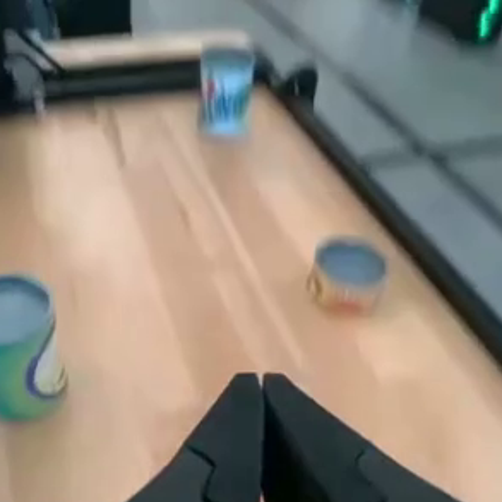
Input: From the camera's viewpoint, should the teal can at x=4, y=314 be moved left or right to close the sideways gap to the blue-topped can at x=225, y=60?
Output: right
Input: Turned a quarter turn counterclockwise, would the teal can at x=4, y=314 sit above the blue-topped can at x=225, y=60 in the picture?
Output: no
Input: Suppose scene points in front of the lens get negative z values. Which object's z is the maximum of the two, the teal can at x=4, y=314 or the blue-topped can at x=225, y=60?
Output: the teal can
